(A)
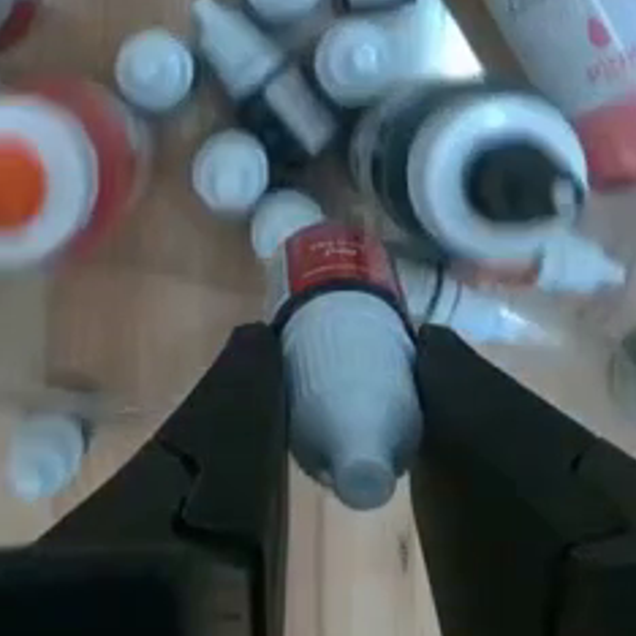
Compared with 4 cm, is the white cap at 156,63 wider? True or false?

False

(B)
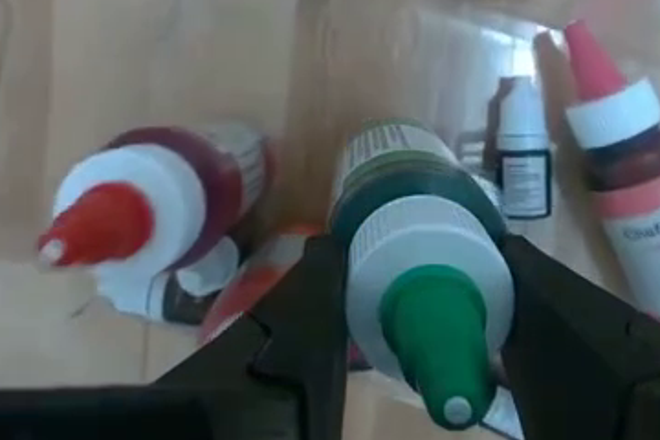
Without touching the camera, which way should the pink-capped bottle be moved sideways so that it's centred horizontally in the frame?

left

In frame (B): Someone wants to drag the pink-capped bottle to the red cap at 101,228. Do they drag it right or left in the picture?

left

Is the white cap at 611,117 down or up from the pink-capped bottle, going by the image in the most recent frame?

up

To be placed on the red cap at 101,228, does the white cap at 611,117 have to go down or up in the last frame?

down

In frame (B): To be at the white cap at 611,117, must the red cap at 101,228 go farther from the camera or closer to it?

farther

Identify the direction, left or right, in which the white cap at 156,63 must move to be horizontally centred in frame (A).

right

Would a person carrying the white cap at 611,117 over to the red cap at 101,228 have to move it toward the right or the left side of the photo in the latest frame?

left

